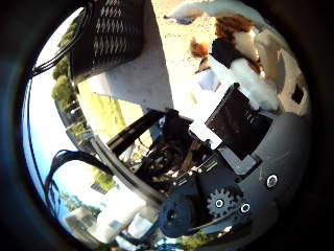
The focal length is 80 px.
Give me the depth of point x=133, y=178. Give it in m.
0.19m
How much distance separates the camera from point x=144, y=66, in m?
0.16m
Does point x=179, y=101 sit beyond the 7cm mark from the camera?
yep
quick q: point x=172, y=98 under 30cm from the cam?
yep
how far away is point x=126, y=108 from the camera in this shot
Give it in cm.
133cm
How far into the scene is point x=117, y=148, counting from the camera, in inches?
9in
